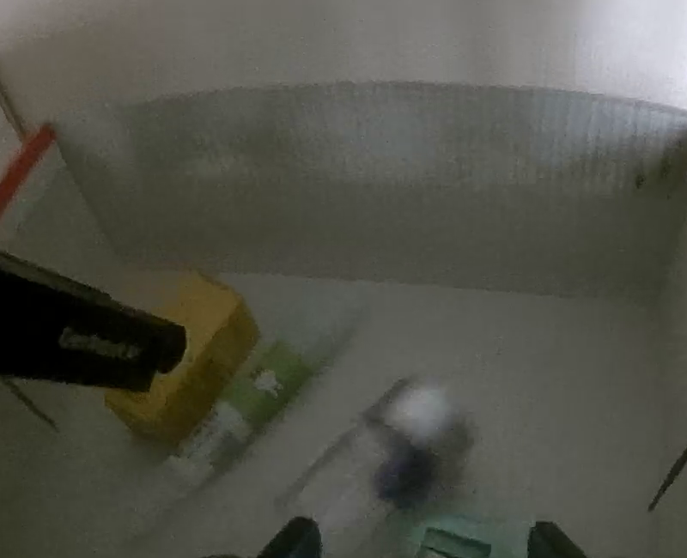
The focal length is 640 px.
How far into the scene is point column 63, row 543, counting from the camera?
236 millimeters
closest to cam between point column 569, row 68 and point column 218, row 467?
point column 218, row 467
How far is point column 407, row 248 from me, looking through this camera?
275 millimeters
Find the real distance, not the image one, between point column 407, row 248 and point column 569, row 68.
891 millimeters
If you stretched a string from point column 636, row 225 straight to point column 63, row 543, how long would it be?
268 millimeters
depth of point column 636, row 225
228 millimeters
